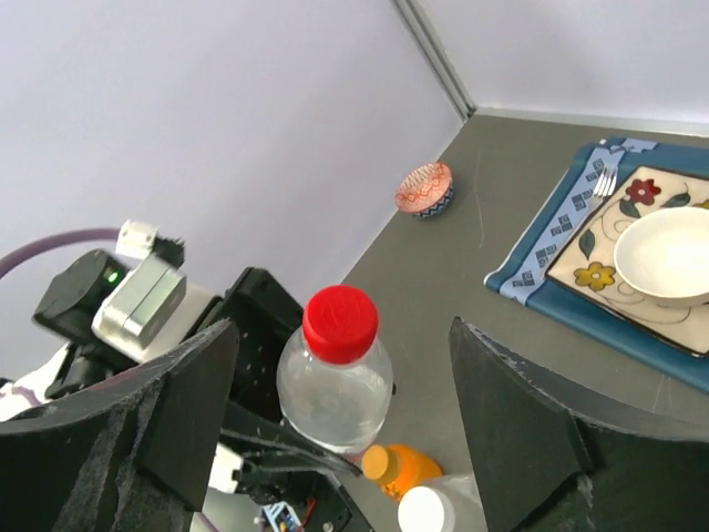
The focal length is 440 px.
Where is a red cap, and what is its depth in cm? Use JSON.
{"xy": [340, 320], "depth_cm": 17.8}
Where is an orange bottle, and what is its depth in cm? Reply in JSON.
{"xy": [397, 468], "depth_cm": 49.5}
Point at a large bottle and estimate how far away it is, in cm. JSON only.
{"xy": [336, 376], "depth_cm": 22.3}
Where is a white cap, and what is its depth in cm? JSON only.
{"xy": [424, 507], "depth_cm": 32.7}
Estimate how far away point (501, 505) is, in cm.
10.0
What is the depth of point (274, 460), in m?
0.290
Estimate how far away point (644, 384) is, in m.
0.483
